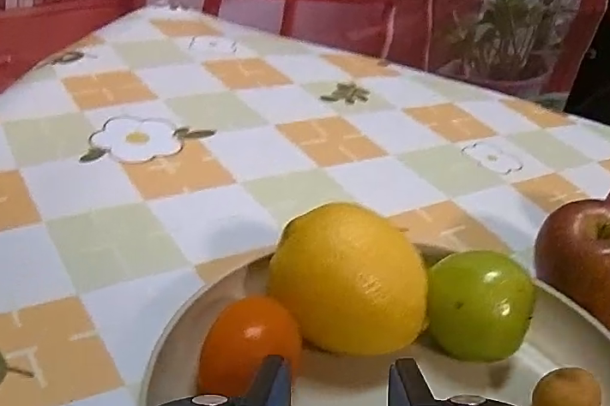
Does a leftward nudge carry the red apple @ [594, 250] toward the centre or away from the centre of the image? Toward the centre
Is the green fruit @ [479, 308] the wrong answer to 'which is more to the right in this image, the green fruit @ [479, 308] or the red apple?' Yes
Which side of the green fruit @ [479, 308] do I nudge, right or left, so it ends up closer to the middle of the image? Right
